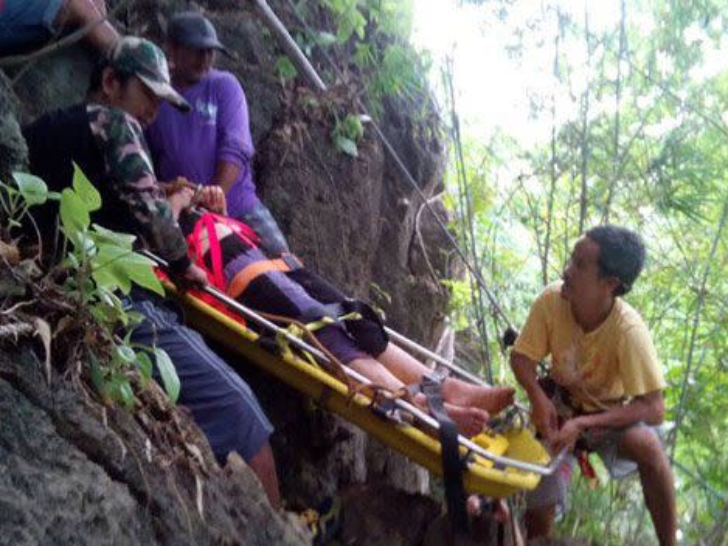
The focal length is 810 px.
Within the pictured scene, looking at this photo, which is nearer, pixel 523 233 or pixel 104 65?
pixel 104 65

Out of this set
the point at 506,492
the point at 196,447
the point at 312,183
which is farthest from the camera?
the point at 312,183

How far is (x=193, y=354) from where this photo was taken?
321 cm

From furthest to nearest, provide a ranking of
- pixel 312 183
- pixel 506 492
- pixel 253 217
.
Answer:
pixel 312 183
pixel 253 217
pixel 506 492

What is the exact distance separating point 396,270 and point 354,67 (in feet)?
5.03

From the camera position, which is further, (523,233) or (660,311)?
(523,233)

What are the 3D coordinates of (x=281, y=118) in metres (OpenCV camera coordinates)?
(-0.55, -1.04, 5.41)

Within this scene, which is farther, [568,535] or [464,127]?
[464,127]

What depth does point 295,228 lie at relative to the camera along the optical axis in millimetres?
5095

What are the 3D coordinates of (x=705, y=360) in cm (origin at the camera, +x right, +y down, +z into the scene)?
(221, 57, 524)

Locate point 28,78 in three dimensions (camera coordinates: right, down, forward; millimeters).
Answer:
(-1747, -1015, 4191)

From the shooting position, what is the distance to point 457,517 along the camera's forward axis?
3.49 m

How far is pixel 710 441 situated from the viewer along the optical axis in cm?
471

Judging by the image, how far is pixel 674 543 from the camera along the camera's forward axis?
3.99 meters

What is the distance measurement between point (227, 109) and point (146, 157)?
128cm

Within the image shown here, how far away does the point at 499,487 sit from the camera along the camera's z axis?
10.8 ft

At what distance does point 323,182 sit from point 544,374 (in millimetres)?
1949

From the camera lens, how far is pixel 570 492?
4856mm

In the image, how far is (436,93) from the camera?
20.6ft

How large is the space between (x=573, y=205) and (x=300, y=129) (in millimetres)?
1891

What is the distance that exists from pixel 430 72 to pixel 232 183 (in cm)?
196

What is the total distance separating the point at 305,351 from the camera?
137 inches

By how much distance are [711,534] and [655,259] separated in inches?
71.2
